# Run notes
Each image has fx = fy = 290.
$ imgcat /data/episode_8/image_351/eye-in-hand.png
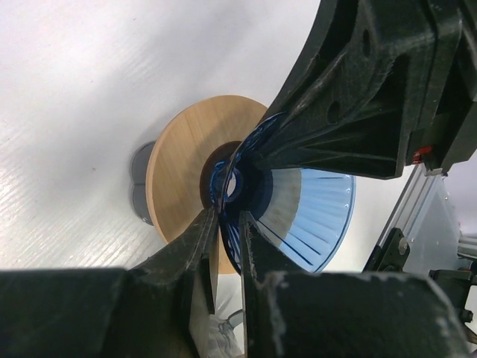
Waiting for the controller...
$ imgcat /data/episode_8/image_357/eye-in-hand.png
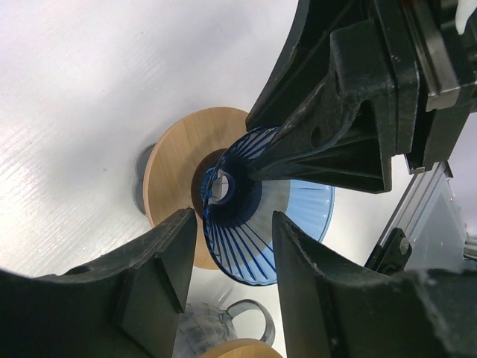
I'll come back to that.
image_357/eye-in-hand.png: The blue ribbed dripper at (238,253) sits 4.9 centimeters from the gripper's fingertips.
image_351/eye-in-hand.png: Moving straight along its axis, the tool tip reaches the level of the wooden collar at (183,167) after 3.2 centimeters.
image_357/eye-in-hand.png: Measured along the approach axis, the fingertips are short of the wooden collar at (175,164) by 4.8 centimeters.
